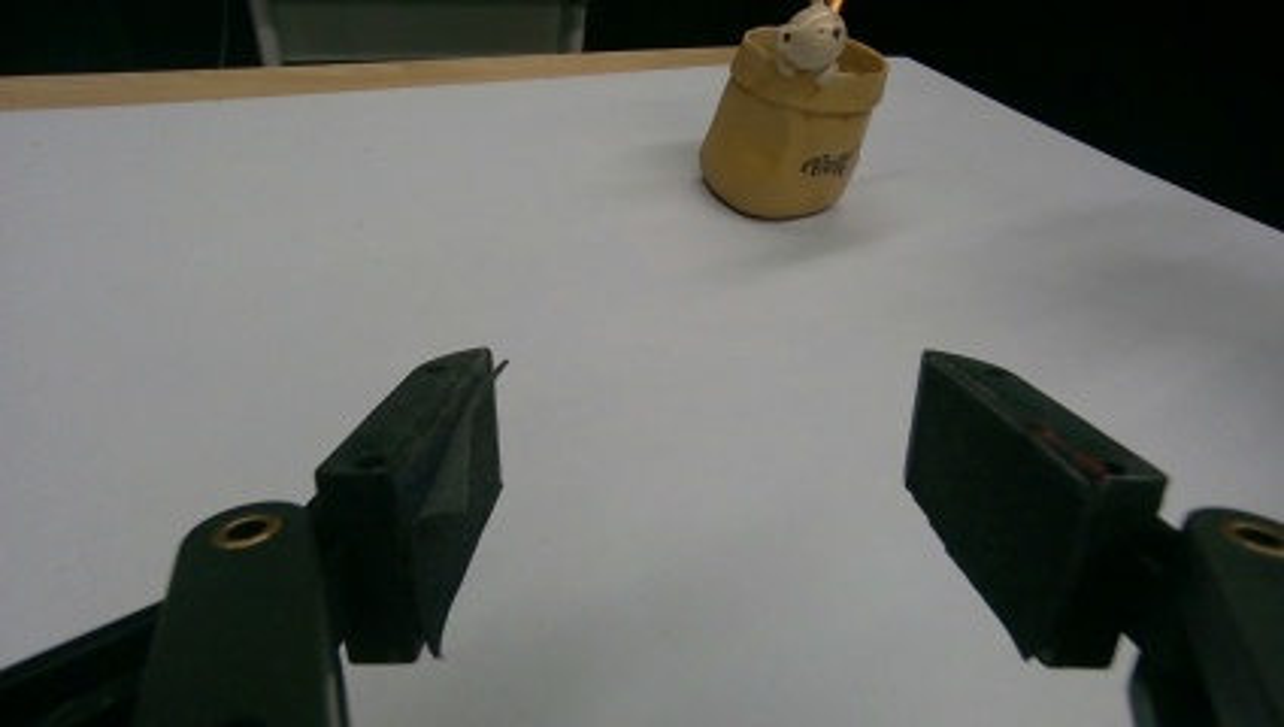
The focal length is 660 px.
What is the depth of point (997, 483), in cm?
7.8
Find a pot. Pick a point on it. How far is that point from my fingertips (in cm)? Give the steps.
Where the fingertips would meet: pixel (698, 407), depth ≈ 11.4 cm
Pot: pixel (791, 125), depth ≈ 32.1 cm
Ahead = object depth - fingertip depth = 32.1 - 11.4 = 20.7 cm
Right of the fingertips ≈ 6.4 cm
Down from the fingertips ≈ -12.4 cm
Distance = √(ahead² + right² + down²) = √(20.7² + 6.4² + (-12.4)²) = 25.0 cm
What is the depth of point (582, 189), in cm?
35.1
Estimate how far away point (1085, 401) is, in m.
0.285
